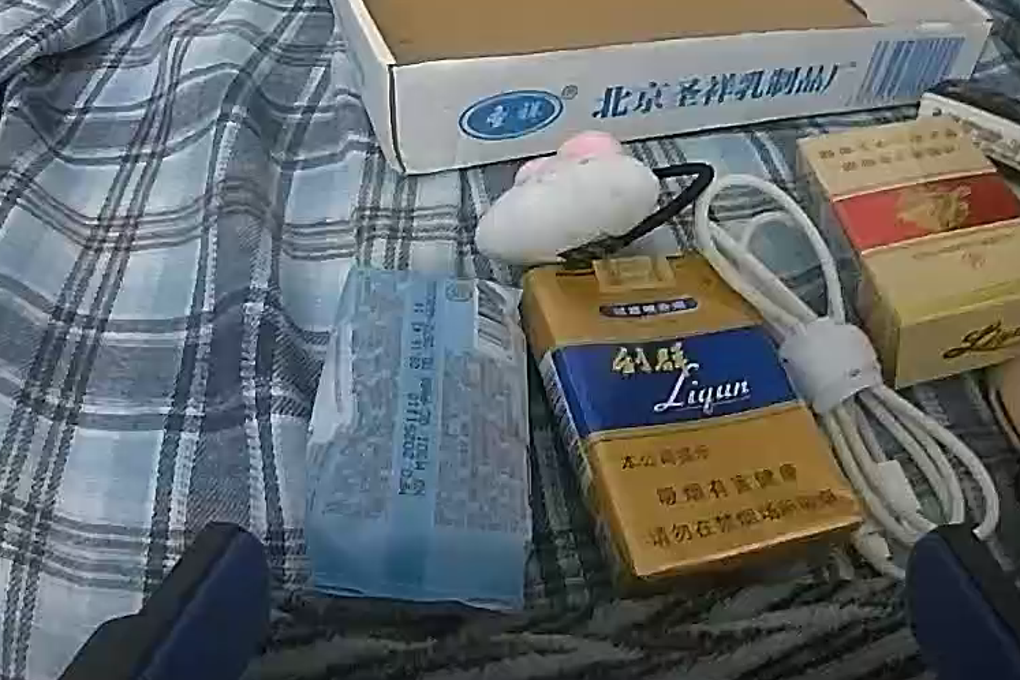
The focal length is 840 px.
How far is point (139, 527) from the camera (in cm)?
16.5
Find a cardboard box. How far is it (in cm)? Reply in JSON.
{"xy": [964, 283], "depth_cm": 19.7}
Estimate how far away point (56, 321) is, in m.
0.197
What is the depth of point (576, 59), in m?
0.238
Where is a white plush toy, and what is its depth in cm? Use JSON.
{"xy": [576, 197], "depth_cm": 19.9}
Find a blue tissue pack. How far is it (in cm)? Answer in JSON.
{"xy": [418, 432], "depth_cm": 15.4}
